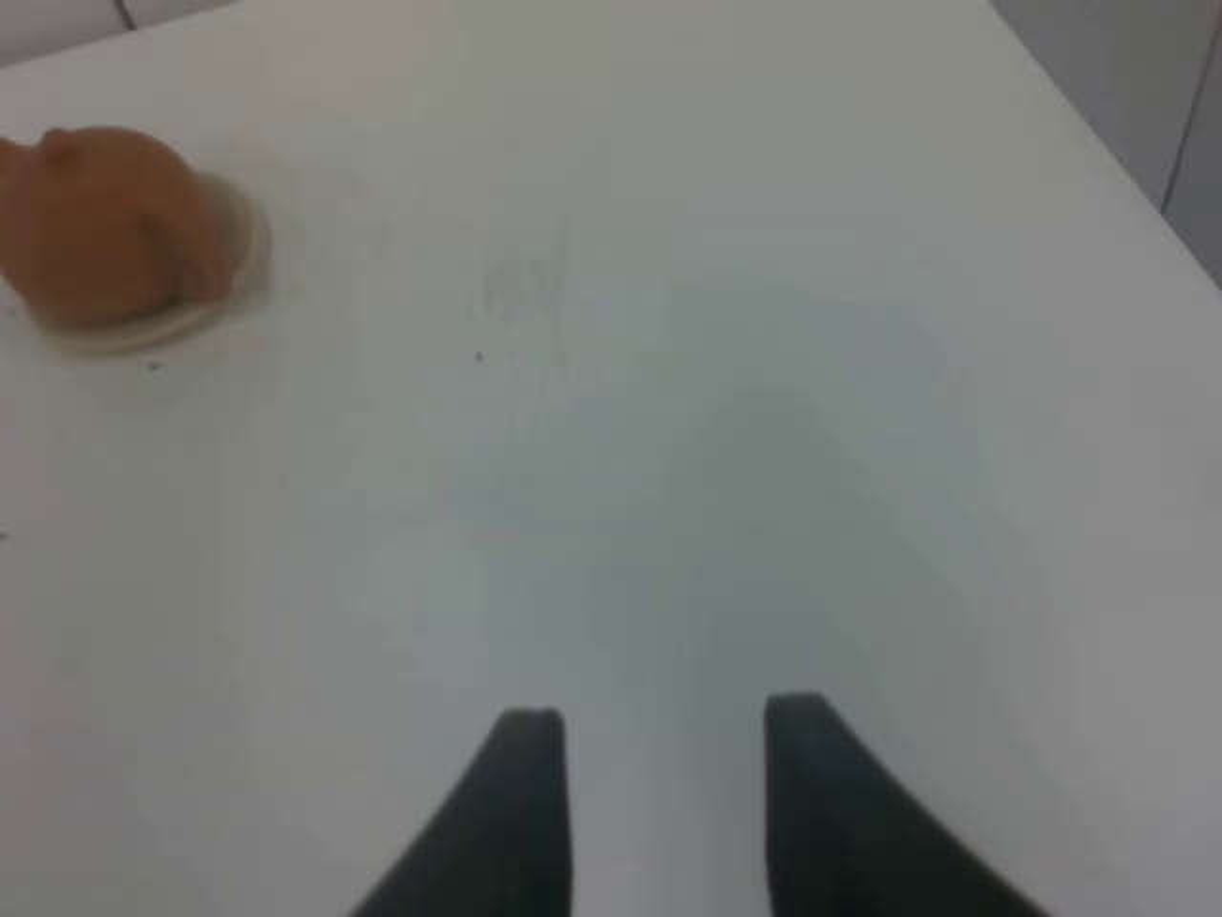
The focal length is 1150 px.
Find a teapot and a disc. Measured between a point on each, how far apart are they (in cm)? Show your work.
Teapot: at (98, 222), depth ≈ 46.7 cm
Disc: at (233, 214), depth ≈ 54.9 cm
Difference across the image ≈ 3.5 cm
Depth difference = 54.9 - 46.7 = 8.2 cm
Total distance = √(difference across the image² + depth difference²) = √(3.5² + 8.2²) = 8.9 cm
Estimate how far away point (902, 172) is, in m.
0.508
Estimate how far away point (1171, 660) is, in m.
0.358
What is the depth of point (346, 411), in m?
0.473
